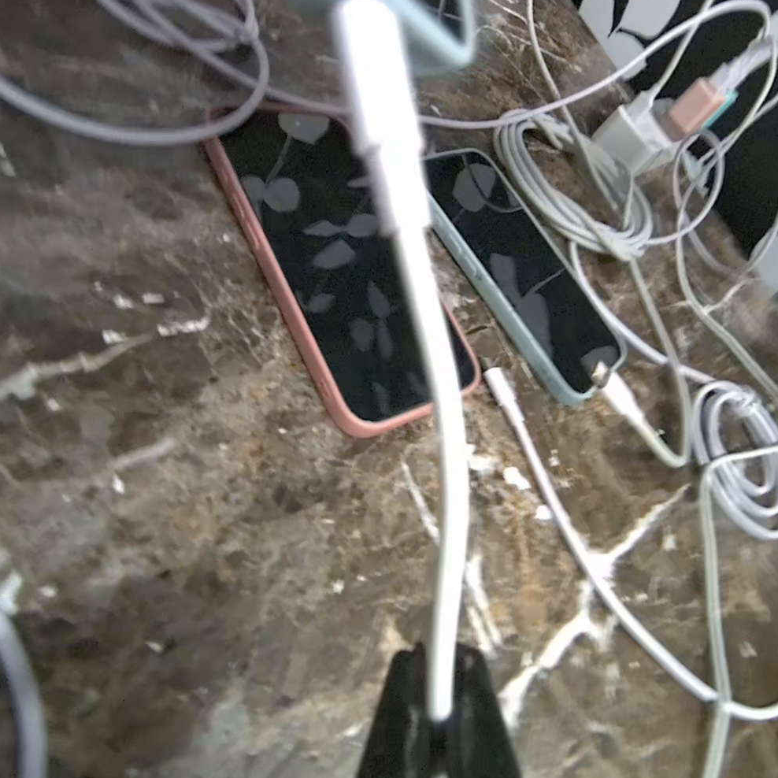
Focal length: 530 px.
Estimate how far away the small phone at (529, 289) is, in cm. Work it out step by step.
True size ≈ 14.6 cm
Edge pixels: (433, 155), (592, 376)
Apparent size = √((592 - 433)² + (376 - 155)²) = 272 px
Distance = focal length · true size / apparent size = 530 · 14.6 / 272 = 28.4 cm
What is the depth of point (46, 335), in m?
0.155
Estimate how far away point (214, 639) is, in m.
0.144
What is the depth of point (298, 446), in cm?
18.3
